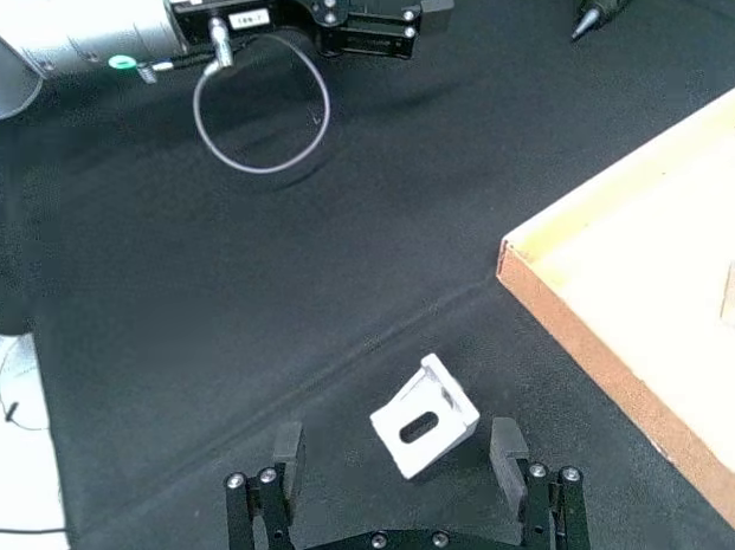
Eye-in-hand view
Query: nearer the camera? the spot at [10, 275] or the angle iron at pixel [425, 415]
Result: The angle iron at pixel [425, 415].
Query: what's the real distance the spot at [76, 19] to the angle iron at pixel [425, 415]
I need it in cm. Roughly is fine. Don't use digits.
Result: Twenty-six centimetres.
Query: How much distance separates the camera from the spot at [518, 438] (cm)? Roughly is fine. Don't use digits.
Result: Fifteen centimetres.
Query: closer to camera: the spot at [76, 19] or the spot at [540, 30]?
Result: The spot at [76, 19].
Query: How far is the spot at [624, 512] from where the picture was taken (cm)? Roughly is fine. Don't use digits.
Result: Twenty-one centimetres.
